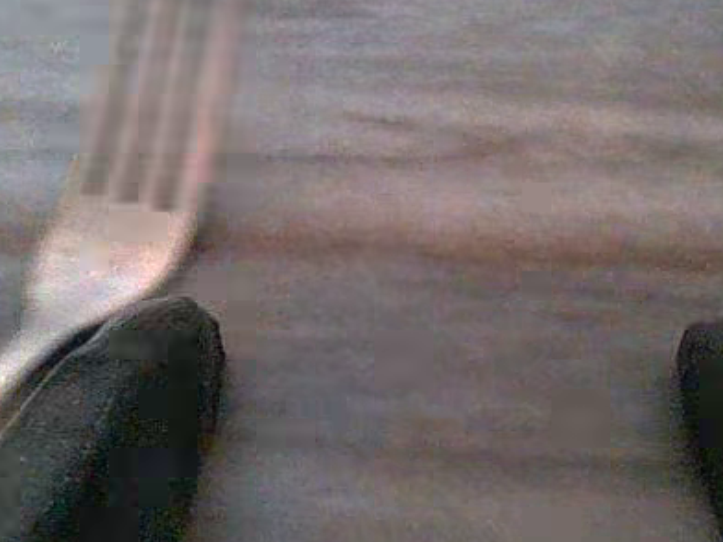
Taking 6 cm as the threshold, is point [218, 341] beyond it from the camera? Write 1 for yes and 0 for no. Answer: 1
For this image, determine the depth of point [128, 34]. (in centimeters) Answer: Approximately 14.7 cm.
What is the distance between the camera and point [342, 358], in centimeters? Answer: I'd estimate 10.1 cm.
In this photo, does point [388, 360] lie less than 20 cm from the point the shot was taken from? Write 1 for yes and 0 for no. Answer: 1
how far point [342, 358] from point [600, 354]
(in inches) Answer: I'd say 1.4 in.
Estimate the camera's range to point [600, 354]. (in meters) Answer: That's 0.101 m.
